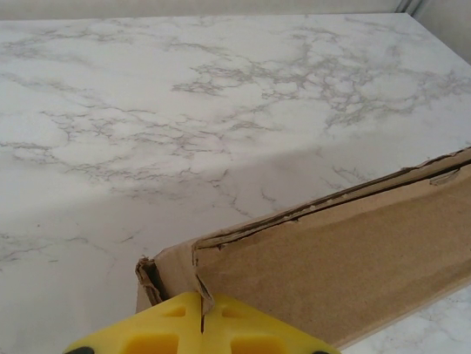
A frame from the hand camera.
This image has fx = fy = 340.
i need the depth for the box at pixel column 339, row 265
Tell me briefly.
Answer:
The box at pixel column 339, row 265 sits about 12.1 centimetres away.
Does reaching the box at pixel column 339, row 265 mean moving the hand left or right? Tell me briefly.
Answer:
Pretty sure it's right.
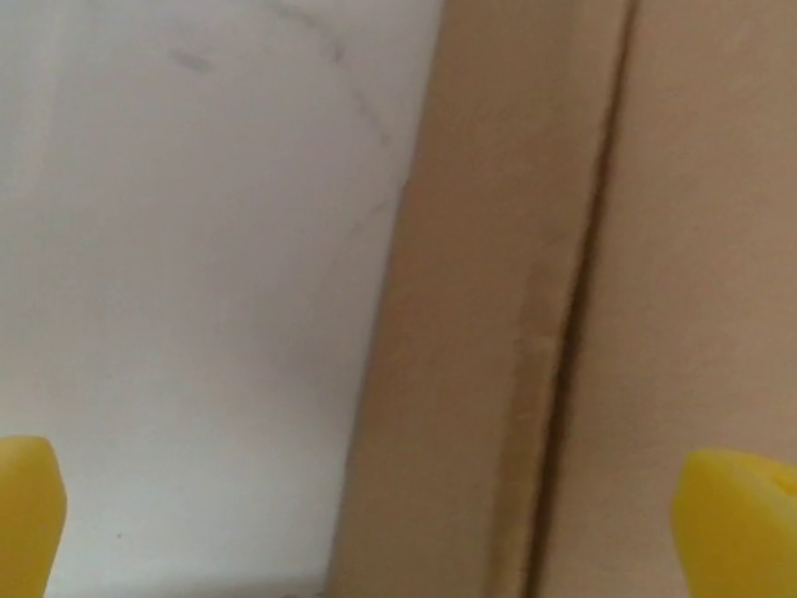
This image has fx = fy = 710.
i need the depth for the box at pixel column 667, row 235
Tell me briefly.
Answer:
The box at pixel column 667, row 235 sits about 11.1 centimetres away.
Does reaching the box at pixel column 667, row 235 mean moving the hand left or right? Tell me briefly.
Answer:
Pretty sure it's right.
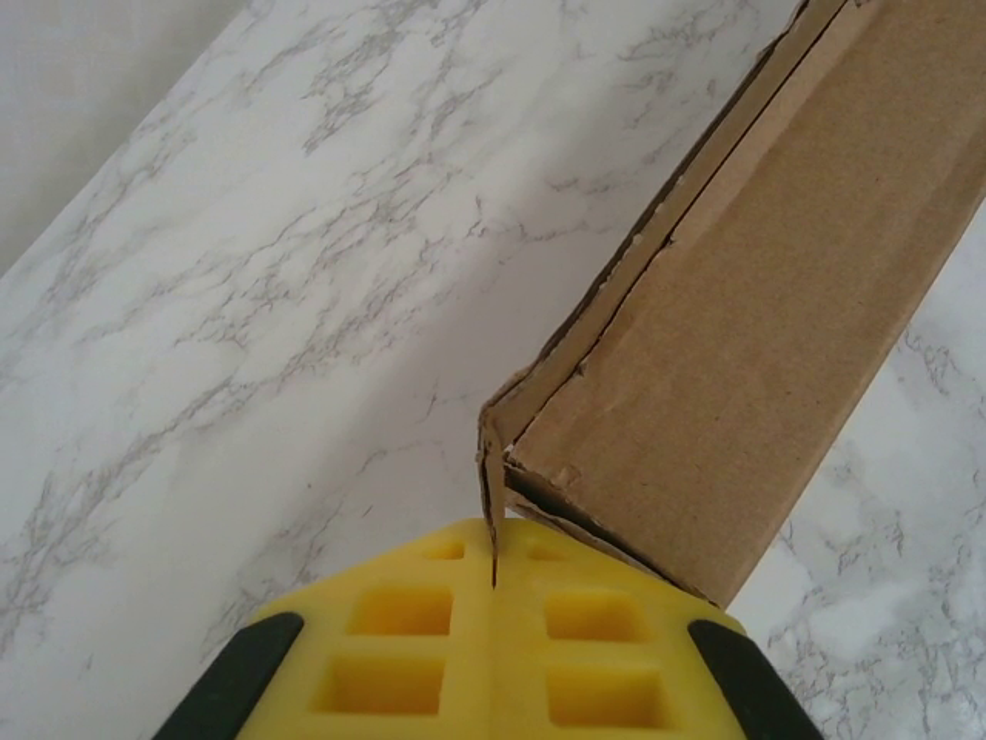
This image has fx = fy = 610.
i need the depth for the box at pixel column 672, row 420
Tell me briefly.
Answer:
The box at pixel column 672, row 420 sits about 11.6 centimetres away.
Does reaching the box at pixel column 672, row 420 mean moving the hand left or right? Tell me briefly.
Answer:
Pretty sure it's right.
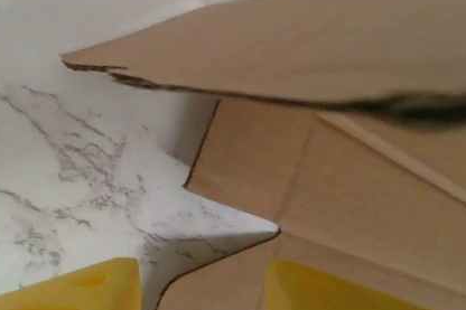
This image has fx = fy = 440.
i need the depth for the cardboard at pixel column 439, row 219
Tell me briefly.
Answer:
The cardboard at pixel column 439, row 219 sits about 21.4 centimetres away.
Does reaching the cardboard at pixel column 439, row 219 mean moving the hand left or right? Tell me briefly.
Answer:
Pretty sure it's right.
